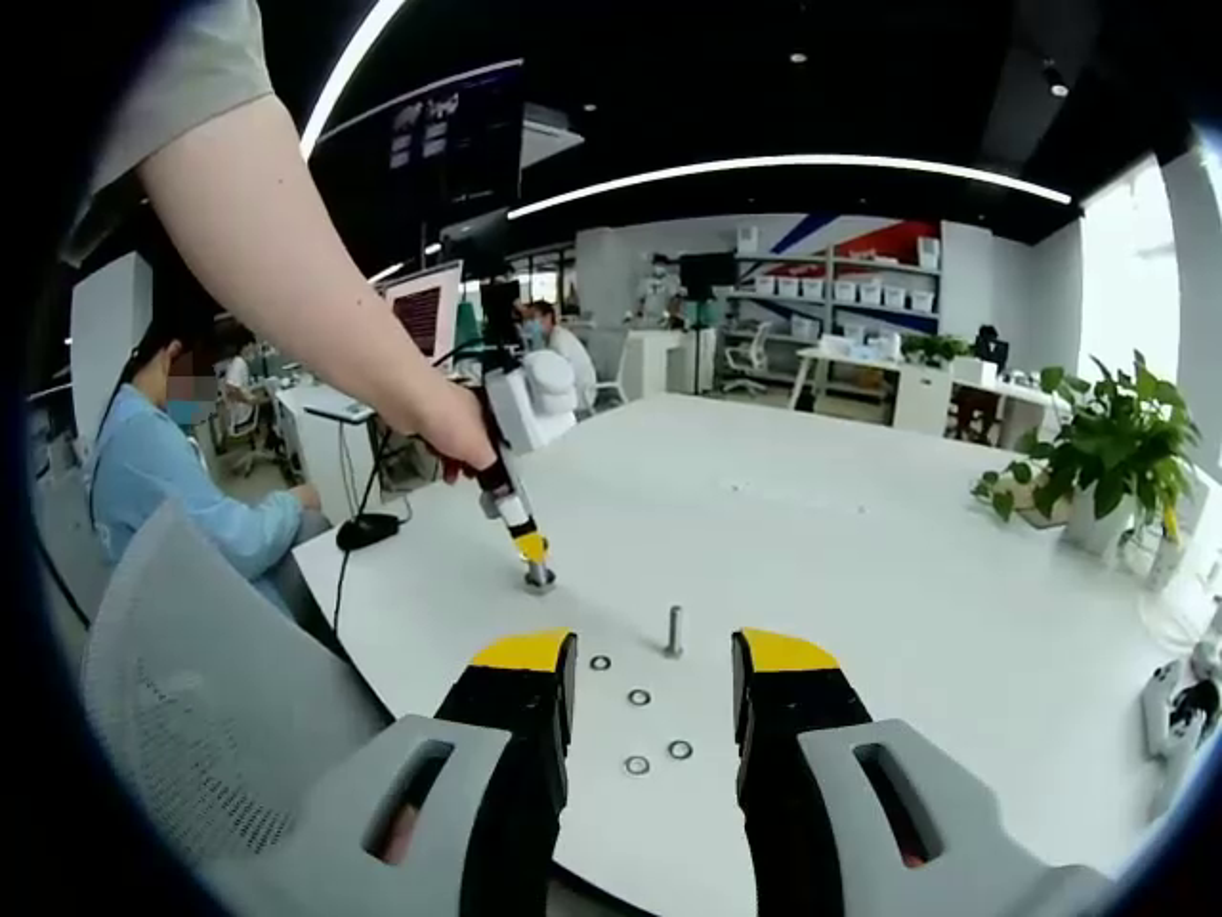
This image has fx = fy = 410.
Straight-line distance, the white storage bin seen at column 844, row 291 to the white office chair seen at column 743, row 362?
~1721 mm
